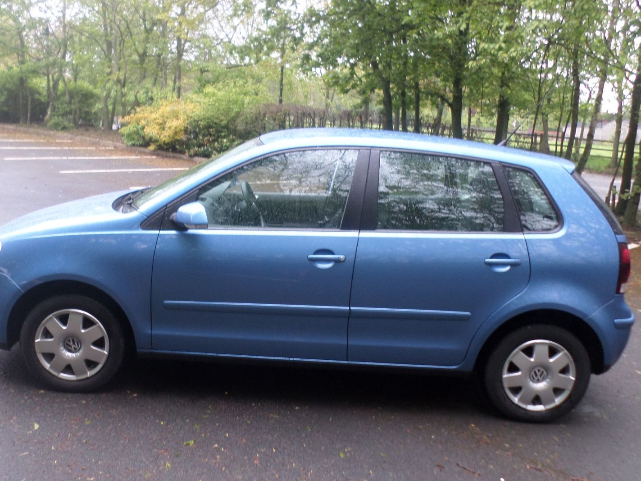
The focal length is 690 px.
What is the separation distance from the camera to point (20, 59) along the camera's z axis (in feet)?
87.8

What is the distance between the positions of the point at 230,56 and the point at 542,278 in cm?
1796

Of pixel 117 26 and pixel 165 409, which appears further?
pixel 117 26

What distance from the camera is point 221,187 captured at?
13.5 feet

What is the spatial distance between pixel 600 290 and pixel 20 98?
2956 cm

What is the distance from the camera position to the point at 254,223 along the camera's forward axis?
404 cm

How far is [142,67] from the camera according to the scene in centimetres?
2362

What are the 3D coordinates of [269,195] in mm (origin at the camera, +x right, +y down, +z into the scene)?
(-311, -272, 4158)

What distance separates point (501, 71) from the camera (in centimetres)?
1180

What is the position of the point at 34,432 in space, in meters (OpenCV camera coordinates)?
(-1.53, 1.03, 3.66)

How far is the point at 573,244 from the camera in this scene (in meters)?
4.05

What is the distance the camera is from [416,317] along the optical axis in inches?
159

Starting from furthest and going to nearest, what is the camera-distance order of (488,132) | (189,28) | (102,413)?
(189,28) > (488,132) > (102,413)

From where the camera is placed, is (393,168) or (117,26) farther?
(117,26)

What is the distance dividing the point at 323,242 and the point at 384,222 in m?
0.38

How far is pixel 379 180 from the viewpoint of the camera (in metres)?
4.12

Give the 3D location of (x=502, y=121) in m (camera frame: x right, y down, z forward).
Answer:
(3.59, -2.36, 13.79)

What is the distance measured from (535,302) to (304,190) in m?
1.47

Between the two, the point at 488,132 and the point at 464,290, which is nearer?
the point at 464,290

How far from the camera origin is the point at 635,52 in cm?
965

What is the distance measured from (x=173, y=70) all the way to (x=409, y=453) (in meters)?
22.0

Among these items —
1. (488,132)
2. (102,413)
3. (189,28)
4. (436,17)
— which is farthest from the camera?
(189,28)

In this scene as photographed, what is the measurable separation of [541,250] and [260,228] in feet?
5.32
